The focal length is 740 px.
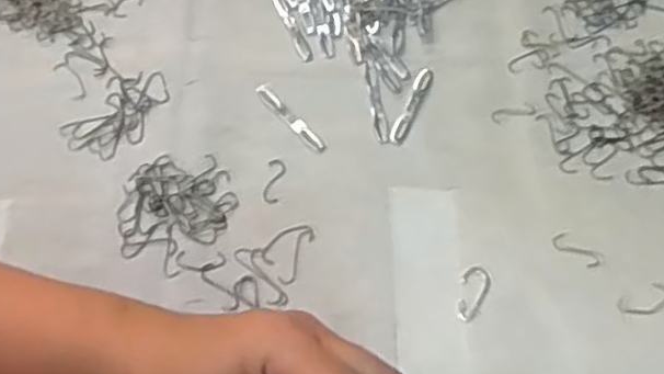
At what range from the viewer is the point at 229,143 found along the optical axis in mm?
539

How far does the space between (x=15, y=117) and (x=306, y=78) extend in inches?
8.75

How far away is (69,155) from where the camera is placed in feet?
1.73

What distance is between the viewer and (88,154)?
1.734 feet

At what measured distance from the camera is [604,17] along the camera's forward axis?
2.031ft

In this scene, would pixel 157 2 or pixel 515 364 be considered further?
pixel 157 2

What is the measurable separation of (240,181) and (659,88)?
33.0cm

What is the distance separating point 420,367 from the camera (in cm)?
48.5

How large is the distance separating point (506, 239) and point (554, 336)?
69 millimetres

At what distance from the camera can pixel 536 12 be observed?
24.21 inches

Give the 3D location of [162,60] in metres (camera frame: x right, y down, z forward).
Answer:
(-0.133, -0.099, 0.563)

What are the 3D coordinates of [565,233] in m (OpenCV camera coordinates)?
(0.160, 0.030, 0.523)

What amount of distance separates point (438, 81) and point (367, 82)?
5.5 cm

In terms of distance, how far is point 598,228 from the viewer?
1.730 ft

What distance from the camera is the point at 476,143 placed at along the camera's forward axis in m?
0.55

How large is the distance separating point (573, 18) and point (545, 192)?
0.563ft

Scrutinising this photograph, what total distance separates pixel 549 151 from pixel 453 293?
136 millimetres

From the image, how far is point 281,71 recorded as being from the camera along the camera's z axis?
0.57 metres

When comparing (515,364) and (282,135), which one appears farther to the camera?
(282,135)

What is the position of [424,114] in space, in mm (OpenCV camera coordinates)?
(69, -56, 561)
